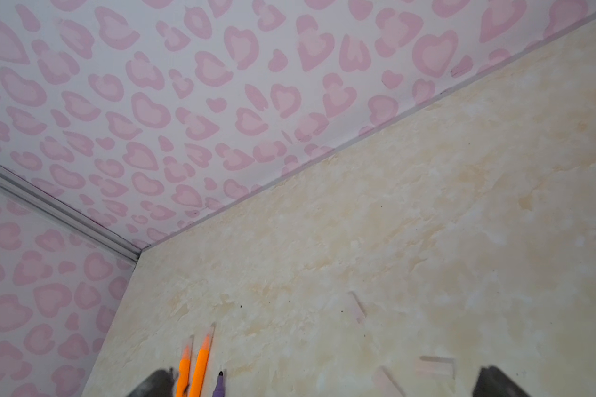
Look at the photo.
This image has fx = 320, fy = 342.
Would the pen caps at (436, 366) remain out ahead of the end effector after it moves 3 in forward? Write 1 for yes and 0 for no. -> 1
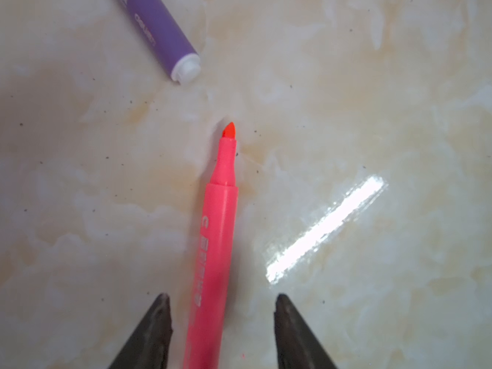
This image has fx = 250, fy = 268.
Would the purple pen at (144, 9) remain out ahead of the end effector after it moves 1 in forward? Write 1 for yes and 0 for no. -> 1
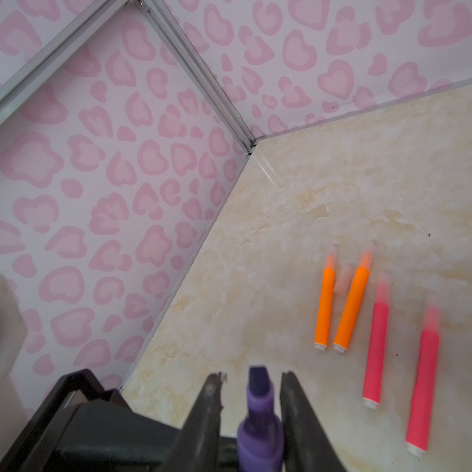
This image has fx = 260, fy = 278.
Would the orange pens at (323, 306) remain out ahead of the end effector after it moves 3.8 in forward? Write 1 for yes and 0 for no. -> 1
